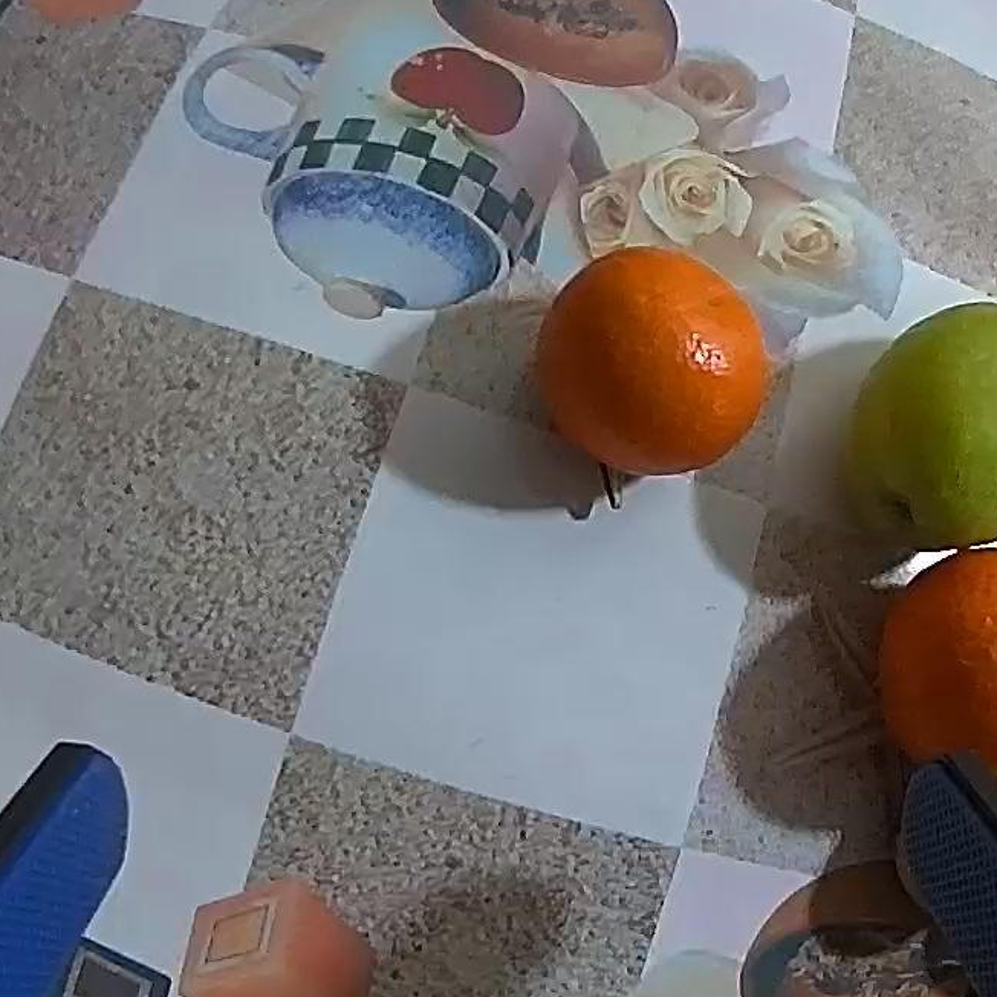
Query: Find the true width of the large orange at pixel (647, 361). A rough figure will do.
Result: Best guess: 4 centimeters.
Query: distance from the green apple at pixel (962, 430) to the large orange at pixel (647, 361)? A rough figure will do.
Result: Close to 5 centimeters.
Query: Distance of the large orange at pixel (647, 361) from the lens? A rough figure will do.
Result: It's about 14 centimeters away.
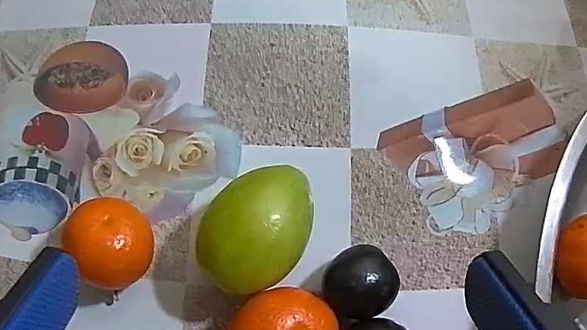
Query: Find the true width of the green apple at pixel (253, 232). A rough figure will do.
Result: Best guess: 5 centimeters.
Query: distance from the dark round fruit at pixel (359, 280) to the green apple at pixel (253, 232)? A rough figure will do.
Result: Close to 4 centimeters.
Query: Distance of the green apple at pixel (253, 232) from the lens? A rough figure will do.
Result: It's about 16 centimeters away.
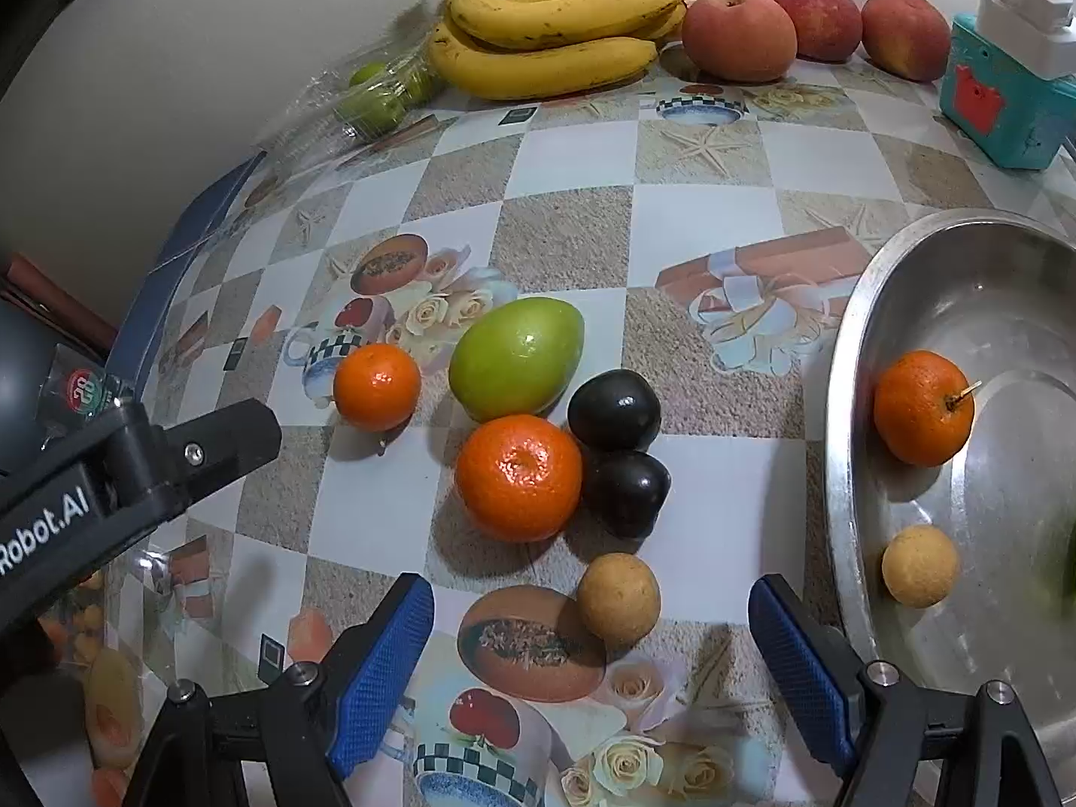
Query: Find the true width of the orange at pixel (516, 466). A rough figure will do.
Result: Best guess: 4 centimeters.
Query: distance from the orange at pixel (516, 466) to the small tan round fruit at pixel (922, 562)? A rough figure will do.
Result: Close to 12 centimeters.
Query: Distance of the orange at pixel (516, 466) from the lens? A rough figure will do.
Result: It's about 13 centimeters away.
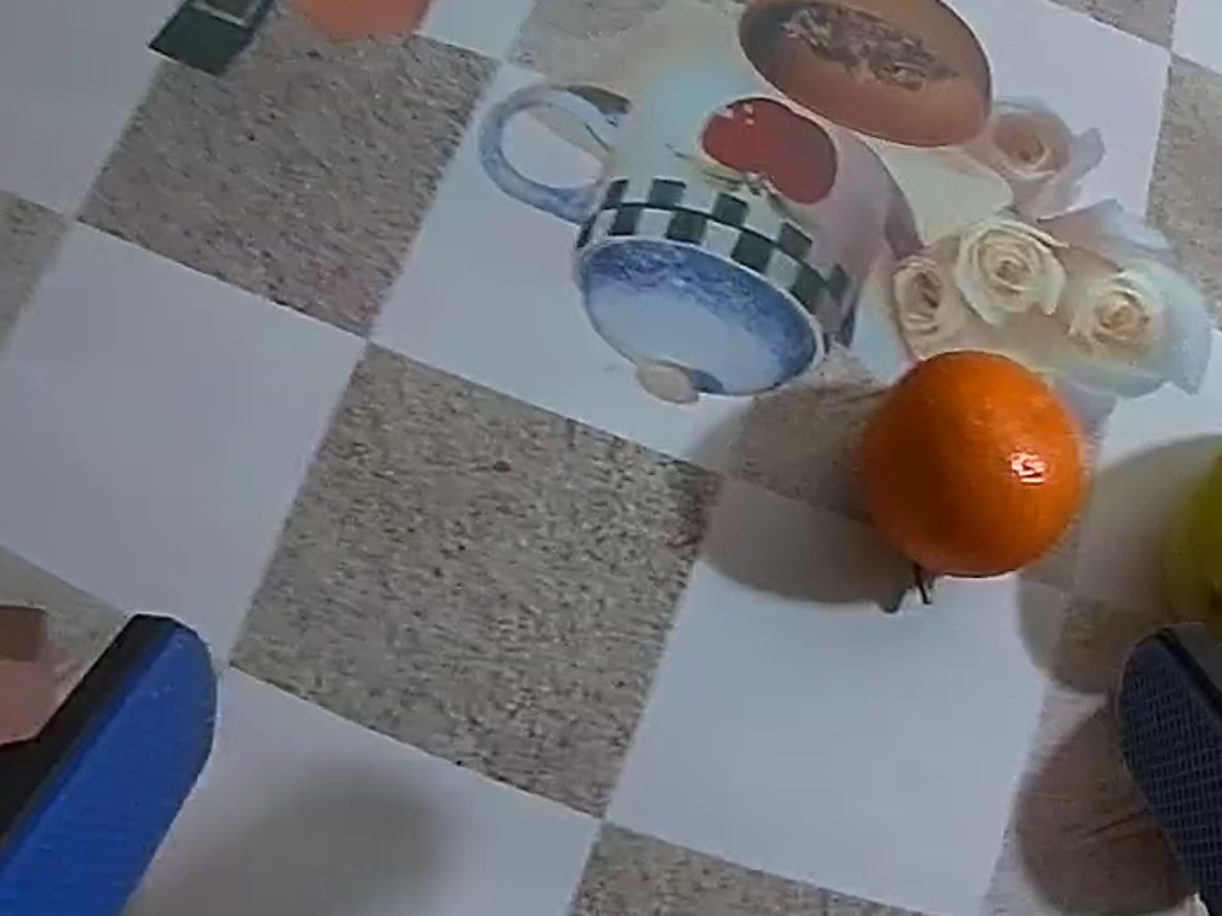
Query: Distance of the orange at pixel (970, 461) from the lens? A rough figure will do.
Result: It's about 16 centimeters away.
